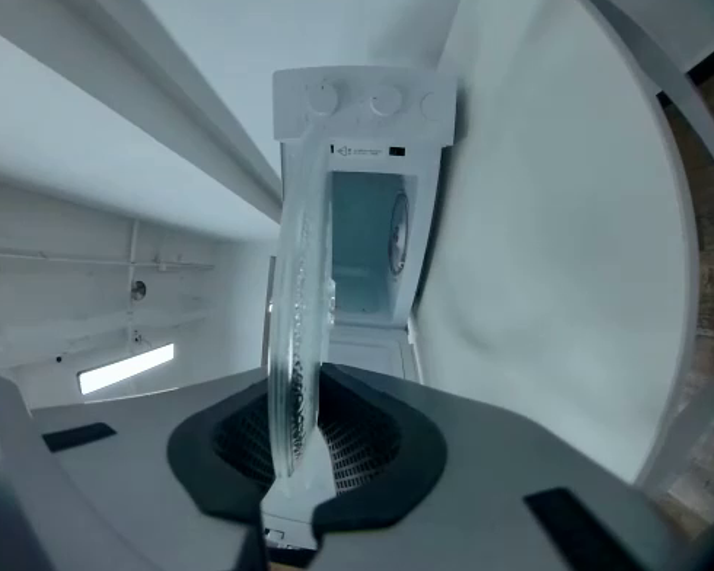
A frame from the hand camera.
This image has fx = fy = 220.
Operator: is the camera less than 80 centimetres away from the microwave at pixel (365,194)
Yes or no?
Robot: yes
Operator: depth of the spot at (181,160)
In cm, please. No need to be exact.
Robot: 53 centimetres
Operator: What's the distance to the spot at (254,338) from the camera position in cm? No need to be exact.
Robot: 335 centimetres
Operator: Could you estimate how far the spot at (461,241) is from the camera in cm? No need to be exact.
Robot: 29 centimetres
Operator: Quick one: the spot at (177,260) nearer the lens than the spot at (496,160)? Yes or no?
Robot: no
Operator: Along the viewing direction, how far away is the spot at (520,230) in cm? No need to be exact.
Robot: 17 centimetres
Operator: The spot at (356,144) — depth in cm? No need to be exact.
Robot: 28 centimetres
